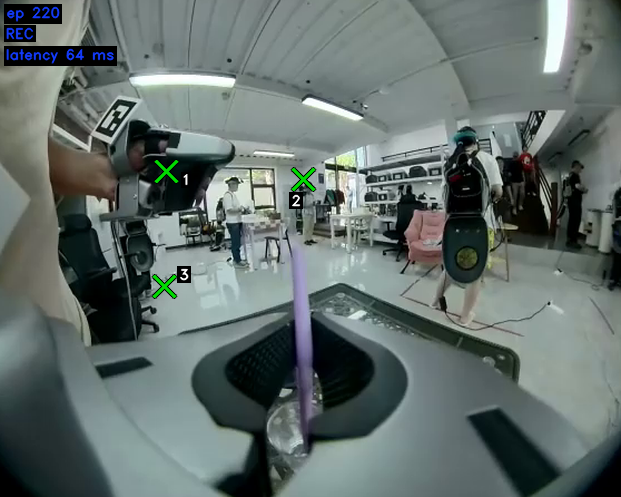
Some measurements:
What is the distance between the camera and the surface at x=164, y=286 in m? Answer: 2.09
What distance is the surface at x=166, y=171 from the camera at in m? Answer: 0.15
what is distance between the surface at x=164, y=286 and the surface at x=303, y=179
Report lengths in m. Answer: 5.04
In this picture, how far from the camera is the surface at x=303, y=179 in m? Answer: 5.59
